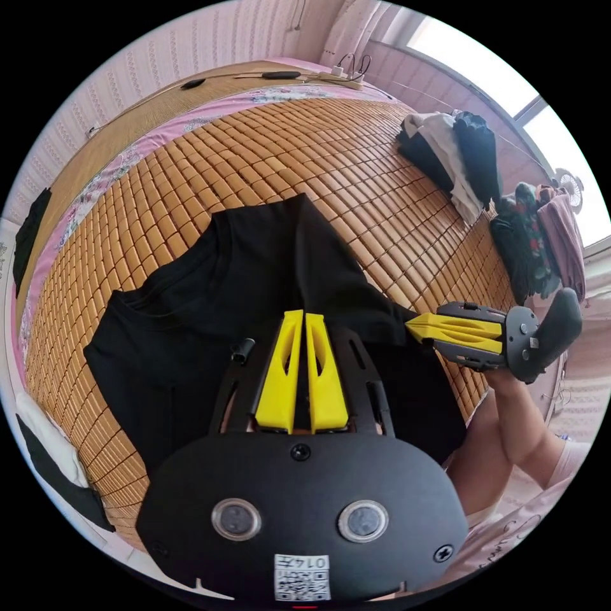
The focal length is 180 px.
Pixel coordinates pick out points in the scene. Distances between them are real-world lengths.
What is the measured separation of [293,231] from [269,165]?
0.518 feet

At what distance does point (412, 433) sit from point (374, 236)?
32.5 cm

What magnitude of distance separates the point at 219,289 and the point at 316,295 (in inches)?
4.87

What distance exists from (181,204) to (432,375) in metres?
0.491

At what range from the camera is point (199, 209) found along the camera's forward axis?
8.71 inches

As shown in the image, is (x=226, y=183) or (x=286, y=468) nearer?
(x=286, y=468)

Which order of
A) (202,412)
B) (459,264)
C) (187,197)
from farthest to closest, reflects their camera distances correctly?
(459,264), (187,197), (202,412)

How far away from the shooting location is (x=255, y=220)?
0.225 metres

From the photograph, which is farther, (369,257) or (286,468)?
(369,257)

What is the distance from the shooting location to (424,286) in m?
0.262

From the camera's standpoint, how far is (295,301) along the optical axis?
0.220 meters

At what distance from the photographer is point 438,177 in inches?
11.78

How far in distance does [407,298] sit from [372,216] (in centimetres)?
15.0

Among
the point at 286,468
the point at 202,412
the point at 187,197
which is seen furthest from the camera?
the point at 187,197

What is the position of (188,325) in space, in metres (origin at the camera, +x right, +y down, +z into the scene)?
(-0.148, 0.018, 0.193)

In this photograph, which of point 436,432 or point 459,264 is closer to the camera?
point 436,432

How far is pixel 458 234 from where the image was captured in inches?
11.90

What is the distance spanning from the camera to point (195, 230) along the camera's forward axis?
8.54 inches

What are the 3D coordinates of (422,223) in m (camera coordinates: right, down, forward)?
(0.230, -0.175, 0.287)

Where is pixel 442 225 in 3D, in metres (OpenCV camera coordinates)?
(0.296, -0.186, 0.296)

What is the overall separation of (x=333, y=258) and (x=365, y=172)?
0.225m

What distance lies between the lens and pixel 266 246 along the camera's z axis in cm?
22.5

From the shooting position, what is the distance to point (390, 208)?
278 mm
